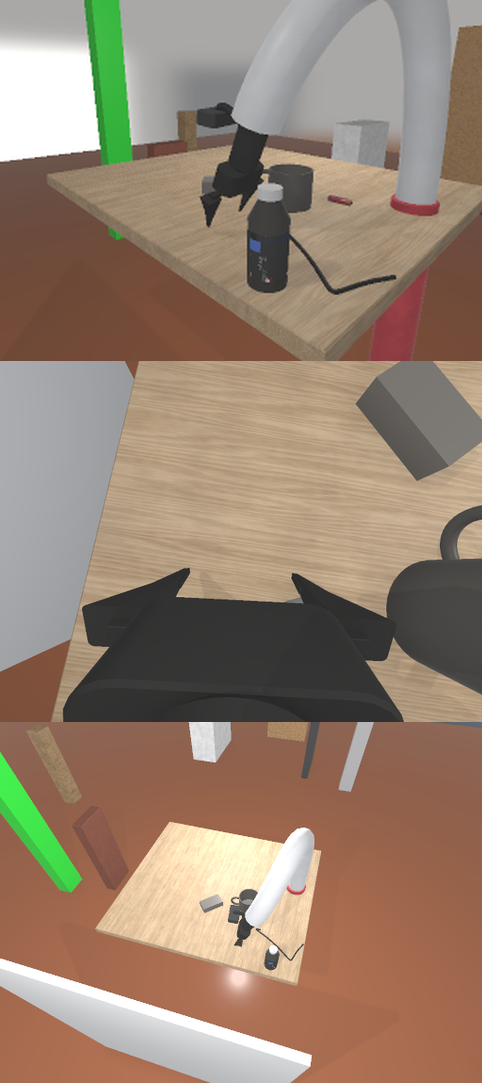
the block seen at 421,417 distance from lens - 7 inches
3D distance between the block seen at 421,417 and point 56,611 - 32 inches
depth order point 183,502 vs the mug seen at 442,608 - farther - point 183,502
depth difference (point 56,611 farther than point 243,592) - 16 inches
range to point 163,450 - 7 inches
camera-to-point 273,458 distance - 7 inches
